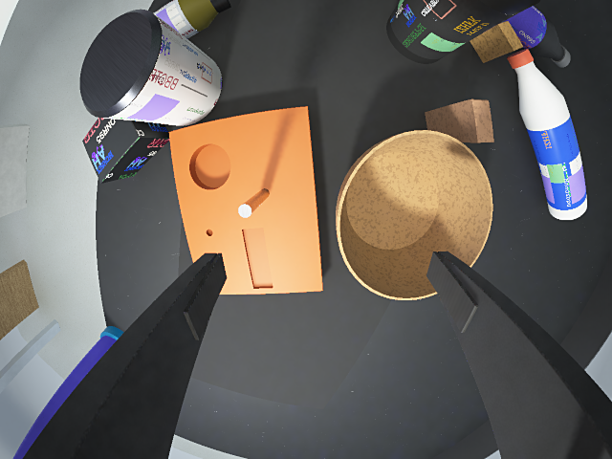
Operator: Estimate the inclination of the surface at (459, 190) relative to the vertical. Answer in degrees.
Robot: 13°.
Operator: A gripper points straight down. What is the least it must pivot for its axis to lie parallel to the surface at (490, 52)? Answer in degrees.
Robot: 0°.
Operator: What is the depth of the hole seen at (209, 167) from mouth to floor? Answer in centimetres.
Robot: 1.2 centimeters.
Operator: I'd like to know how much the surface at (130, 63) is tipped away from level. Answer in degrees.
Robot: 0°.
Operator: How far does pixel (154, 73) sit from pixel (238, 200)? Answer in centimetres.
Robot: 12.3 centimeters.
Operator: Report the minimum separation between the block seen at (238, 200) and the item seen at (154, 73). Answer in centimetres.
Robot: 0.5 centimeters.
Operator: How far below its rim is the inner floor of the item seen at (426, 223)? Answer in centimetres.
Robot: 6.6 centimeters.
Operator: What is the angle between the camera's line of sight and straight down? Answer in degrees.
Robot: 18°.
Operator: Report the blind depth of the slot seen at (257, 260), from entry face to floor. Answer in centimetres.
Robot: 0.4 centimeters.
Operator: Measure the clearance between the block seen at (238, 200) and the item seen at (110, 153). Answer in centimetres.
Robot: 1.1 centimeters.
